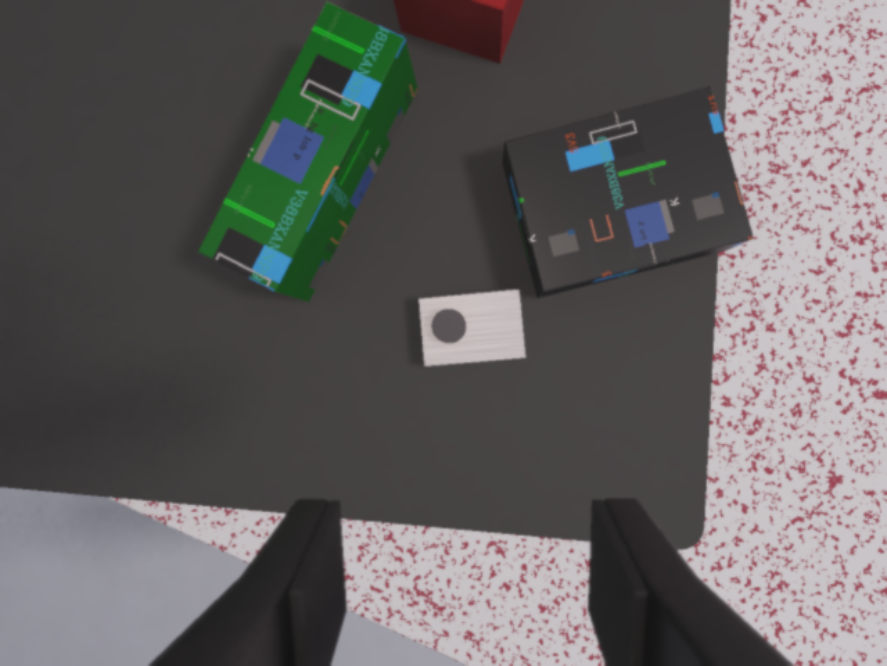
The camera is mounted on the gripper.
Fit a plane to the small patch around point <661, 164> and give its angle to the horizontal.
approximately 0 deg

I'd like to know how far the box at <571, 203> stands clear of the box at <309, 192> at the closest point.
approximately 7 cm

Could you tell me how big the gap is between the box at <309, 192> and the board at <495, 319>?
approximately 7 cm

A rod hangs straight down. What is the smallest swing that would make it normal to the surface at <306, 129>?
approximately 0 deg

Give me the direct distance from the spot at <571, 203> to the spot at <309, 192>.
approximately 15 cm

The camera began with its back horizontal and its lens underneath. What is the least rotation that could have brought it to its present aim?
approximately 5 deg

